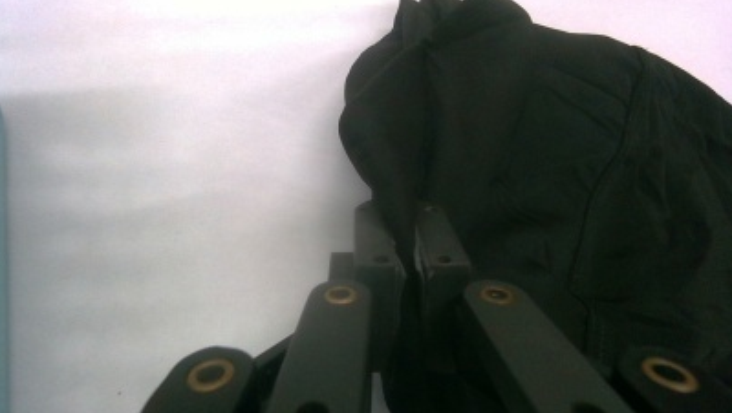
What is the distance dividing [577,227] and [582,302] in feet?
0.10

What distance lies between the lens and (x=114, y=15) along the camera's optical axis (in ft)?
0.47

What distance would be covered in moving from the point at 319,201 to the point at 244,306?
4.3cm

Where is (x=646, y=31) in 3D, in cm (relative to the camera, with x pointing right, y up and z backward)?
(16.8, 10.5, -24.1)

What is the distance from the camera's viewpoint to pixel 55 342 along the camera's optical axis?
105 millimetres

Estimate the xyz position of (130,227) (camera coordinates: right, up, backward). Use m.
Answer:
(-0.073, -0.007, -0.120)

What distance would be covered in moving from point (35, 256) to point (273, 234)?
0.07m

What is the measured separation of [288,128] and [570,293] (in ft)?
0.39

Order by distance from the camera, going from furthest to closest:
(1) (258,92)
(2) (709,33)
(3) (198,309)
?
(2) (709,33)
(1) (258,92)
(3) (198,309)

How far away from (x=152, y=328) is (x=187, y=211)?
0.04 meters

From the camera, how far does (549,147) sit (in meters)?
0.17

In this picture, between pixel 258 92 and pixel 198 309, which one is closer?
pixel 198 309

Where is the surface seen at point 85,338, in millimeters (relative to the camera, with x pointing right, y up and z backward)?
(-78, -37, -107)

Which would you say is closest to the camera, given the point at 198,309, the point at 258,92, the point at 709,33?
the point at 198,309

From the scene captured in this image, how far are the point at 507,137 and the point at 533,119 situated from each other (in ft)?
0.07

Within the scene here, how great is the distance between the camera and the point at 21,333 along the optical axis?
0.338 ft

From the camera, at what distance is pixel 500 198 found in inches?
6.13

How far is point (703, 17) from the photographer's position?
10.46 inches

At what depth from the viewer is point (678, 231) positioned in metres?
0.17

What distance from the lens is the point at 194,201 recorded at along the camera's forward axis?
12.9 centimetres

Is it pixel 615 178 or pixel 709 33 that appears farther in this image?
pixel 709 33

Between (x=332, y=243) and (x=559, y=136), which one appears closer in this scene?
(x=332, y=243)

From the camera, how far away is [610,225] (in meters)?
0.17
